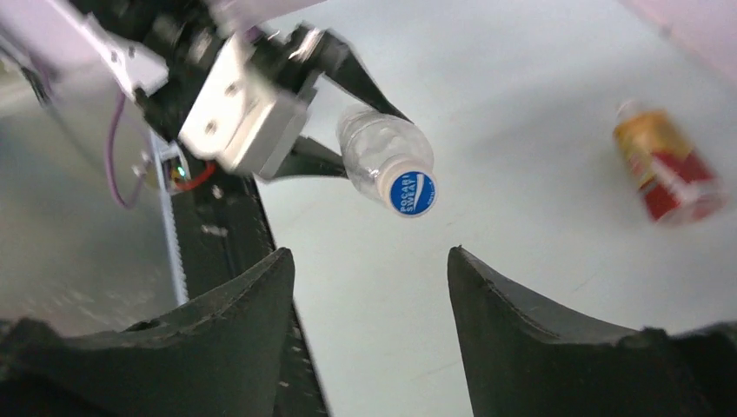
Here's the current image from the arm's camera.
3D dist pixel 528,189 to pixel 265,199 = 362 mm
pixel 265,199 camera distance = 528 mm
3D distance between pixel 561,280 and pixel 478,265 = 386 mm
viewer distance to pixel 109,75 = 668 mm
depth at pixel 532,21 = 646 mm
depth difference (pixel 528,189 farther than pixel 219,348) = 422 mm
range offset pixel 561,280 behind pixel 478,265 = 327 mm
estimated 3D distance, pixel 109,75 to pixel 532,21 = 759 mm
